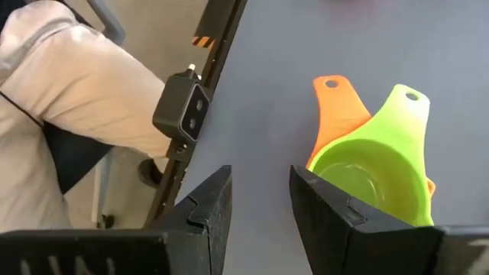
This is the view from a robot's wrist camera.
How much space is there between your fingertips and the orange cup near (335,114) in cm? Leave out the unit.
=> 10.3
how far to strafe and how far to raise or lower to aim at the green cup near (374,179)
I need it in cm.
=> right: 8.8 / down: 3.9
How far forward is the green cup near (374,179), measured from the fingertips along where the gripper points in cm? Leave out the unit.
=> 6.8
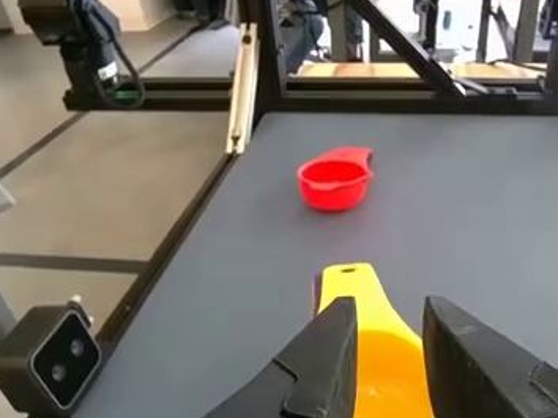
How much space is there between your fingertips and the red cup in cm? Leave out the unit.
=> 36.8
